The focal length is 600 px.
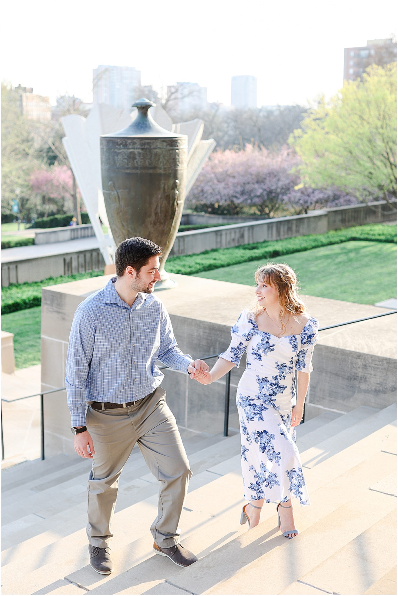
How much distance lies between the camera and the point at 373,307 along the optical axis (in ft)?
23.9

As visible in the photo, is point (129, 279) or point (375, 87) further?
point (375, 87)

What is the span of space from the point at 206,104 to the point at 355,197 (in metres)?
37.9

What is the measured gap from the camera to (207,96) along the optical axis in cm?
5859

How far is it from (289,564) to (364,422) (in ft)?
8.46

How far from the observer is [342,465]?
170 inches

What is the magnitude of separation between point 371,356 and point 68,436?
400cm

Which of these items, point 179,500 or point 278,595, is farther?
point 179,500

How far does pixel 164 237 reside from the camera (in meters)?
8.04

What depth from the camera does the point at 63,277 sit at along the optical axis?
17.5 m

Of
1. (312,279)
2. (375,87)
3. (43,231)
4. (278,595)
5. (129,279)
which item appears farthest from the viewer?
(43,231)

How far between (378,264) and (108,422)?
568 inches

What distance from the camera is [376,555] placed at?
2.73 metres

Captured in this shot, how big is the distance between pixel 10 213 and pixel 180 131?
2541 cm

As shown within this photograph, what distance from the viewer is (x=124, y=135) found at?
298 inches

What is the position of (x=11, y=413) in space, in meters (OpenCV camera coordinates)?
(-2.85, 1.76, 9.16)

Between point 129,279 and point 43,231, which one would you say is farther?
point 43,231

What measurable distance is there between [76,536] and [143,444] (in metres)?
0.98

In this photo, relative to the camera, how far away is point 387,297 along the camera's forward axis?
503 inches

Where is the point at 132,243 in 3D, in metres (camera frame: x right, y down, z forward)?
(-0.33, -0.27, 2.98)

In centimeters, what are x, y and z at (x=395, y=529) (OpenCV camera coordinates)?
(98, 115, 299)

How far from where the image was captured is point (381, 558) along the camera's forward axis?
8.90 ft

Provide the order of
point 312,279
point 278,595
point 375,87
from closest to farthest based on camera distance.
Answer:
point 278,595, point 312,279, point 375,87
